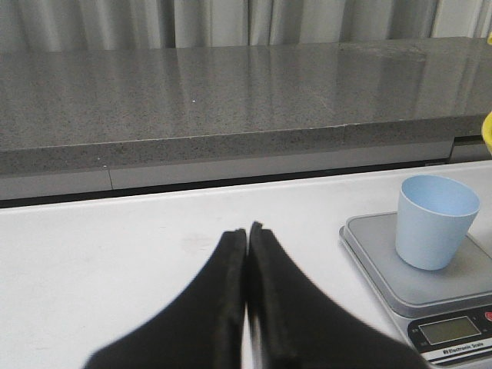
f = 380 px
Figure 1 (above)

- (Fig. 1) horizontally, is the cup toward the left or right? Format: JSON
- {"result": "right"}
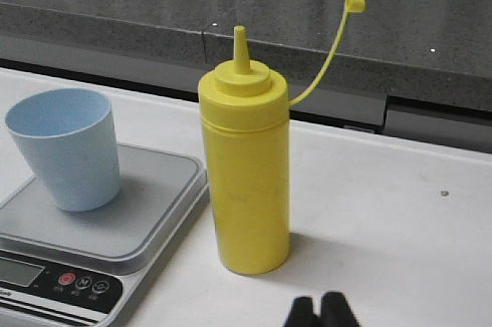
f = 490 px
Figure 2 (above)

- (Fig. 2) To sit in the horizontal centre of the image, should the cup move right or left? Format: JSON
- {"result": "right"}
